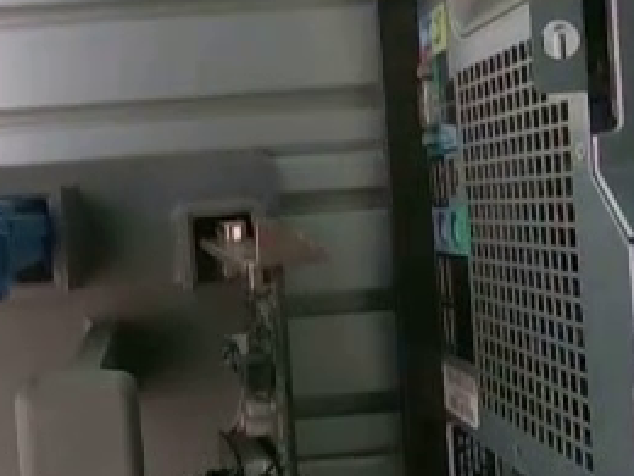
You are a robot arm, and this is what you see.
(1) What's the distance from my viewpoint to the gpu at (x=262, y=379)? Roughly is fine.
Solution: approximately 30 cm
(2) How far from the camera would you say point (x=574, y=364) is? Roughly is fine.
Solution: approximately 25 cm
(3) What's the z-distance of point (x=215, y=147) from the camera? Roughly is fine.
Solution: approximately 37 cm
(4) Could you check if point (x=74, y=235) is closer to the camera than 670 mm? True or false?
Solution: true
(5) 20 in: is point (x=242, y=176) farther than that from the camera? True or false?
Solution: false
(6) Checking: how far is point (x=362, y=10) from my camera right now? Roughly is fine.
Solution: approximately 38 cm
